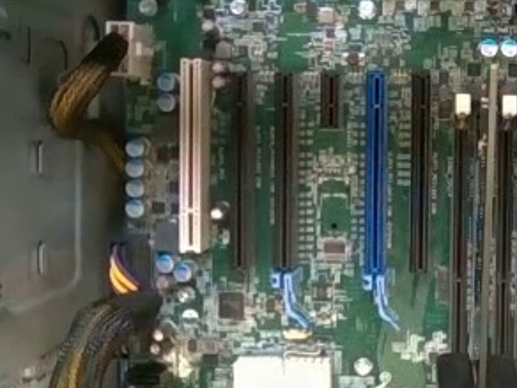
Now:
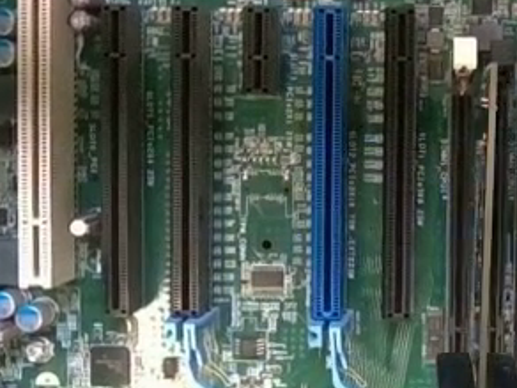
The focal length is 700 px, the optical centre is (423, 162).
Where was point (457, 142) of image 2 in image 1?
[458, 159]
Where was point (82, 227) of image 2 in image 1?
[218, 214]
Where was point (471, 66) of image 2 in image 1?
[467, 112]
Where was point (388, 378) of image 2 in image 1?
[413, 312]
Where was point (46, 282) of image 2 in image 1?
[197, 248]
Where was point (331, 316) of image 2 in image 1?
[378, 271]
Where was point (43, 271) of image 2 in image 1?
[195, 242]
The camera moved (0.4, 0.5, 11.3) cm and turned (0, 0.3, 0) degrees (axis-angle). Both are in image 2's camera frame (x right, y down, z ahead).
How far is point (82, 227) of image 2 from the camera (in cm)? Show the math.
Same point in image 1: (218, 214)
Lens distortion: small
With the camera's turn undone = (218, 214) rotated by (0, -0.3, 0) degrees = (214, 214)
Shift in x = 214 − 82 = 132 px
Pixels from centre = 214 − 423 = -209 px
Depth = (focal length × move right − pixels from centre × move ahead) ÷ shift = (700 × 0.4 − (-209) × 11.3) ÷ 132 = (280 − (-2361.7)) ÷ 132 = 2641.7 ÷ 132 = 20.0 cm
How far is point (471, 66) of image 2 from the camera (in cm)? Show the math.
Same point in image 1: (467, 112)
Lens distortion: small
With the camera's turn undone = (467, 112) rotated by (0, -0.3, 0) degrees = (463, 112)
Shift in y = 112 − 66 = 46 px
Pixels from centre = 112 − 162 = -50 px
Depth = (focal length × move down − pixels from centre × move ahead) ÷ shift = (700 × 0.5 − (-50) × 11.3) ÷ 46 = (350 − (-565)) ÷ 46 = 915 ÷ 46 = 19.9 cm
